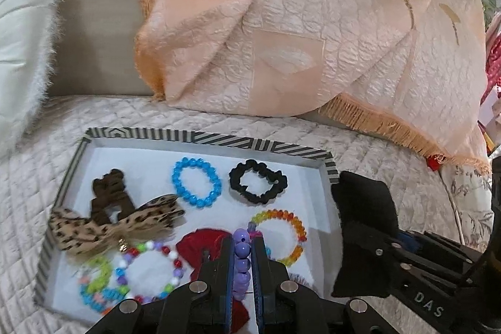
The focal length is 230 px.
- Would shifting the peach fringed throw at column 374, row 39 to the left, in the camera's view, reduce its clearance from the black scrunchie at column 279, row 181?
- yes
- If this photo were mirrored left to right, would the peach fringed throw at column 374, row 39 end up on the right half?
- no
